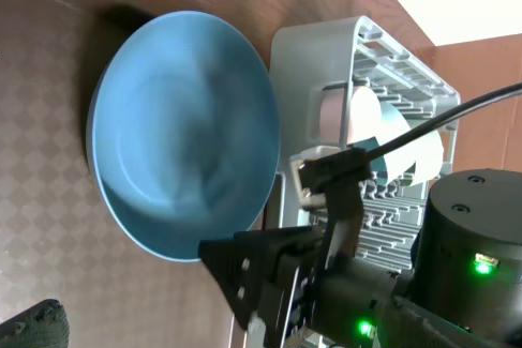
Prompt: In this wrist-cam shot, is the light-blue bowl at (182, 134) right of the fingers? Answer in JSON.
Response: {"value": false}

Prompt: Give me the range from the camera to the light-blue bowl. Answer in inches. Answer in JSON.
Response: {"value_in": 13.1}

